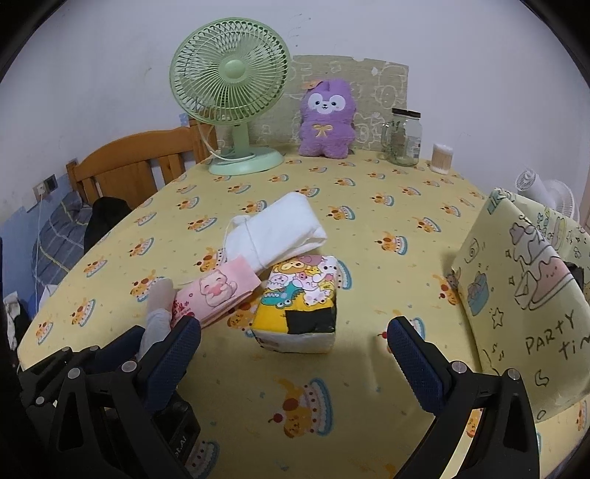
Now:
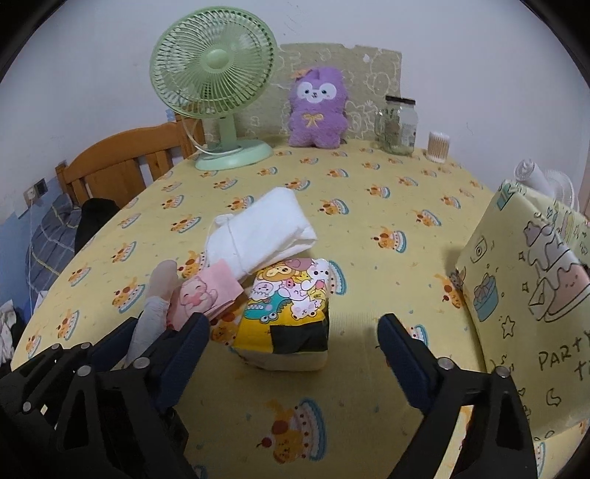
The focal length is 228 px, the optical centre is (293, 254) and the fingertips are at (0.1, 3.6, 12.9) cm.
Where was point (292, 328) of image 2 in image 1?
[305, 313]
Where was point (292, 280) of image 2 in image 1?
[304, 273]
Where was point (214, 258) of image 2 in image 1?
[232, 254]
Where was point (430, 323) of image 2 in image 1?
[427, 317]
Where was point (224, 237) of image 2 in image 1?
[242, 235]
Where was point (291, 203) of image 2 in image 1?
[304, 206]
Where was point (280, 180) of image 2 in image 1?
[291, 187]
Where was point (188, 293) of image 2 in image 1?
[208, 284]
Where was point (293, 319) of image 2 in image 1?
[305, 305]
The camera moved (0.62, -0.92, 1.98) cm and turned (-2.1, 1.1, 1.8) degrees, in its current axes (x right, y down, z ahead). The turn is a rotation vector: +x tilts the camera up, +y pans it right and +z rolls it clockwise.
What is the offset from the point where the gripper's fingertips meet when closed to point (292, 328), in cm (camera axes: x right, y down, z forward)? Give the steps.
Same point in image 1: (305, 313)
Lens distortion: small
With the camera's turn undone = (305, 313) rotated by (2.1, -1.1, -1.8) degrees = (302, 304)
Parallax in y = 304 - 328 = -24 px
Pixels from centre = 304 - 254 = 50 px
Depth = (focal length * move down - pixels from centre * move ahead) / parallax = (228 * (-0.92) - 50 * 1.98) / (-24) = (-209.76 - 99) / (-24) = -308.76 / (-24) = 12.9 cm
Right of the camera: about 0.0 cm
Down from the camera: about 4.4 cm
Offset = (right, down, depth) - fingertips = (0.0, 4.4, 12.9) - (0.1, 3.6, 12.9) = (-0.1, 0.8, 0.0) cm
Is that point where the fingertips would close? yes
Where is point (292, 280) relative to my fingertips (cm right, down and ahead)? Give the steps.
Same point in image 1: (304, 273)
Lens distortion: small
With the camera's turn undone = (304, 273) rotated by (2.1, -1.1, -1.8) degrees = (300, 264)
Parallax in y = 264 - 280 = -16 px
Pixels from centre = 264 - 254 = 10 px
Depth = (focal length * move down - pixels from centre * move ahead) / parallax = (228 * (-0.92) - 10 * 1.98) / (-16) = (-209.76 - 19.8) / (-16) = -229.56 / (-16) = 14.3 cm
Right of the camera = (x - centre x) * depth / focal length = (292 - 293) * 14.3 / 228 = -0.1 cm
Down from the camera = (y - centre y) * depth / focal length = (280 - 254) * 14.3 / 228 = 1.6 cm
Offset = (right, down, depth) - fingertips = (-0.1, 1.6, 14.3) - (0.1, 3.6, 12.9) = (-0.2, -2.0, 1.4) cm
Is that point where the fingertips would close? no
